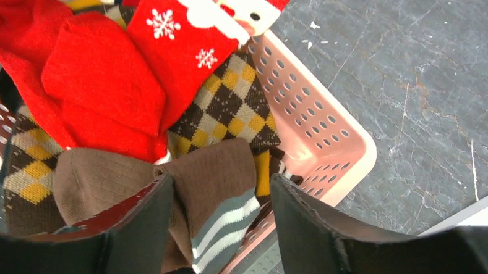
hand lateral shift for the Santa sock at pixel 186,38: 0.025 meters left
claw tip to the pink basket at pixel 328,145 distance: 0.129 meters
the Santa sock at pixel 186,38 along-axis distance ahead of gripper: 0.095 meters
